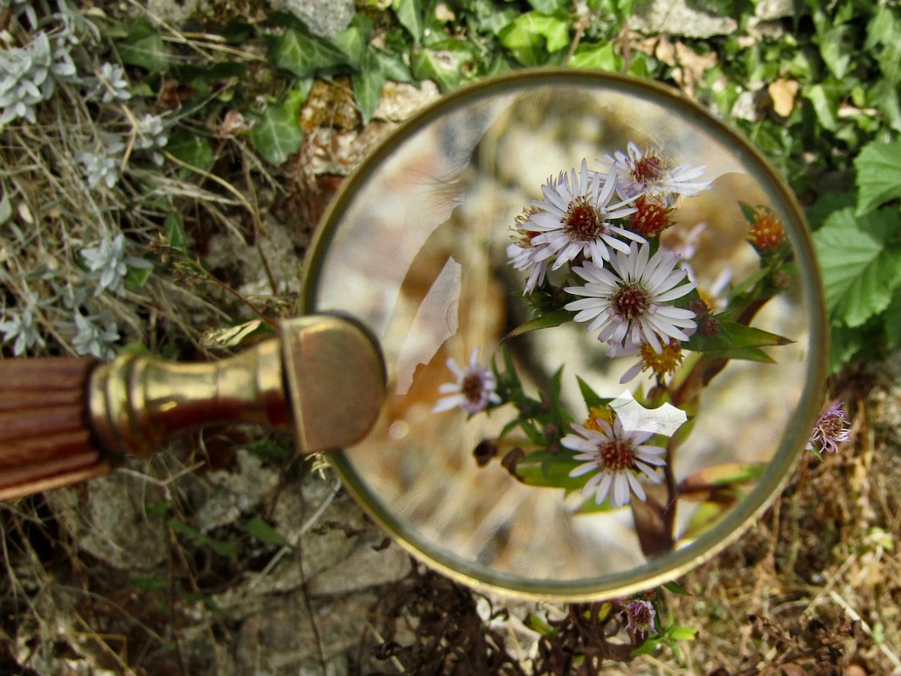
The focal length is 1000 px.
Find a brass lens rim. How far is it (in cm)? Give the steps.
Location: (791, 435)
Opposite edges: (550, 68), (639, 588)
Apparent span = sqrt((639 - 550)^2 + (588 - 68)^2) = 528 px
Real span: about 10.4 cm
Distance from the camera = focal length * real span / apparent span = 1000 * 10.4 / 528 = 19.7 cm
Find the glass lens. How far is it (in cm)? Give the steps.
Location: (571, 331)
Opposite edges: (518, 76), (626, 586)
Apparent span = sqrt((626 - 518)^2 + (586 - 76)^2) = 521 px
Real span: about 10.6 cm
Distance from the camera = focal length * real span / apparent span = 1000 * 10.6 / 521 = 20.3 cm
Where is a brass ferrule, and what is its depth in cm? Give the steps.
Location: (184, 397)
Opposite edges: (91, 413), (283, 381)
Apparent span = sqrt((283 - 91)^2 + (413 - 381)^2) = 195 px
Real span: about 3.2 cm
Distance from the camera = focal length * real span / apparent span = 1000 * 3.2 / 195 = 16.4 cm
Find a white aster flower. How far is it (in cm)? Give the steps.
Location: (634, 300)
Opposite edges: (567, 290), (694, 312)
Apparent span = sqrt((694 - 567)^2 + (312 - 290)^2) = 129 px
Real span: about 2.6 cm
Distance from the camera = focal length * real span / apparent span = 1000 * 2.6 / 129 = 20.2 cm
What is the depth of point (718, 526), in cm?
20.1
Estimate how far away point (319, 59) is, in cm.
32.7
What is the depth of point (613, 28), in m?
0.355
